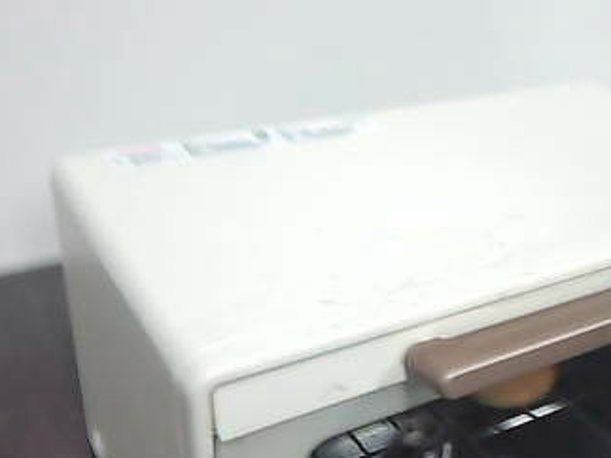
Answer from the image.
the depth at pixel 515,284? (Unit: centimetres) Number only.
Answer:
33.5
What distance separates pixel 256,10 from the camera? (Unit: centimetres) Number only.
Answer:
76.0
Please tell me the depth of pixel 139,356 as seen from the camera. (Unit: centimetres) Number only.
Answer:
34.1
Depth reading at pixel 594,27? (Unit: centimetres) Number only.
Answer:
94.3
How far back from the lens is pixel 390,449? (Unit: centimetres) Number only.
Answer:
11.2
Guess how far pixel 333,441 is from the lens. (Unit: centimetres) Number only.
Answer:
32.9
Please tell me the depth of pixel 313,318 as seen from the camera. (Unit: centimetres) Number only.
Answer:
31.4
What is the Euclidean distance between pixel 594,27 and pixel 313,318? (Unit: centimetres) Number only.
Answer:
75.5
